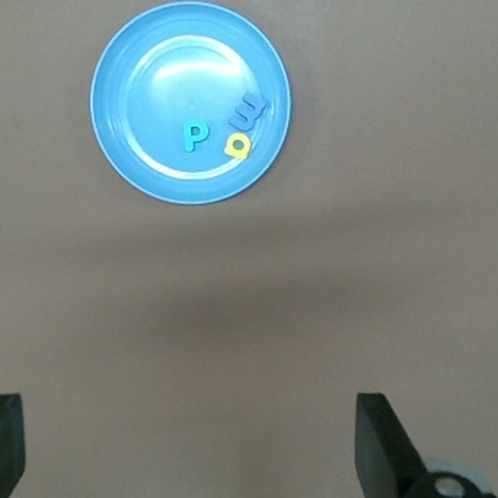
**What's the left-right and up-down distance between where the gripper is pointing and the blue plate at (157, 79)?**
Left by 0.061 m, up by 0.141 m.

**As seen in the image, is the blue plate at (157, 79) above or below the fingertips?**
Above.

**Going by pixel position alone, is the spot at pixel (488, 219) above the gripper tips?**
Yes.

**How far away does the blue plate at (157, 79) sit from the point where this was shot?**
0.572 m.

